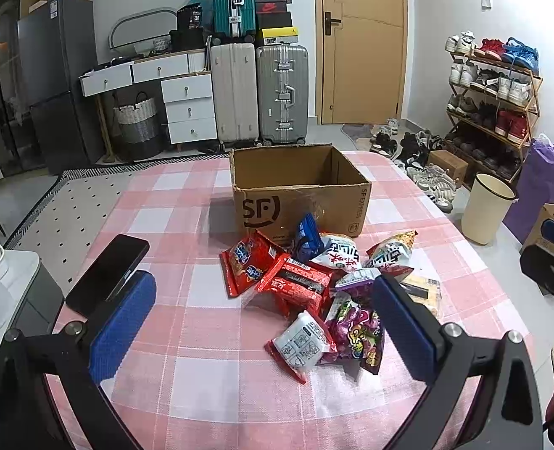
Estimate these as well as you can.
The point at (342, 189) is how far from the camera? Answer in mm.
360
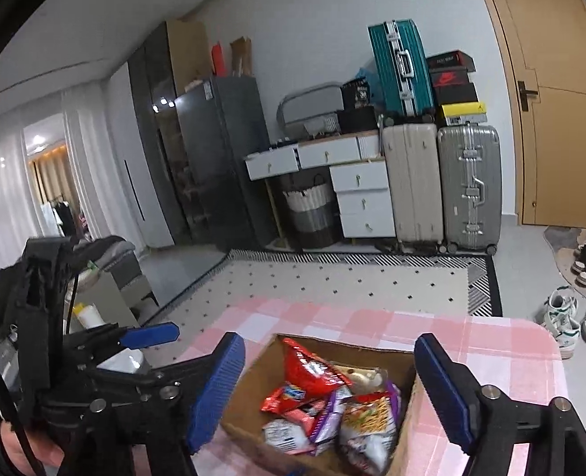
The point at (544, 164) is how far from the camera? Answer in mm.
1247
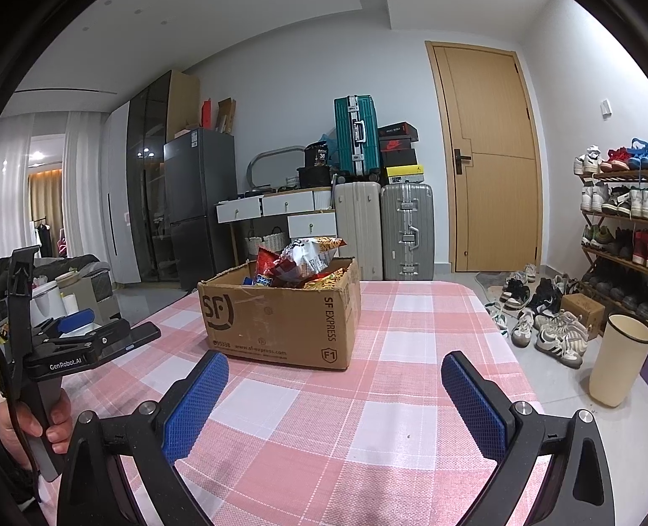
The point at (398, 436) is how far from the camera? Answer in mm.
181
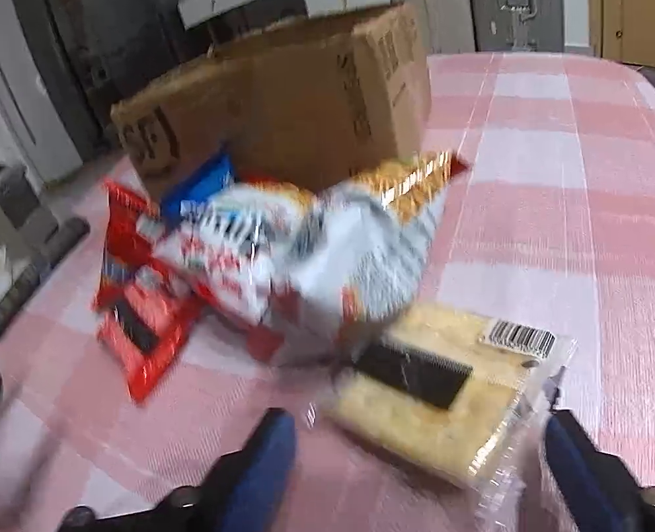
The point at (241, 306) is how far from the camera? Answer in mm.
172
